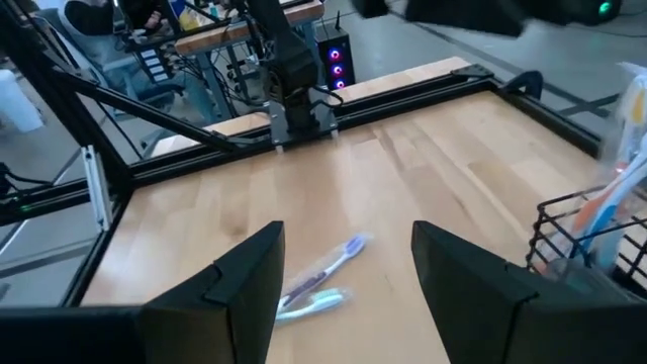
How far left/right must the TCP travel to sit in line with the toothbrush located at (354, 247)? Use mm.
28 mm right, more or less.
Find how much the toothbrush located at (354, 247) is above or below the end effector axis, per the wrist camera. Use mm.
Should be 159 mm down.
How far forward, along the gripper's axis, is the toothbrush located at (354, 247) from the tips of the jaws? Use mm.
The toothbrush located at (354, 247) is 245 mm ahead.
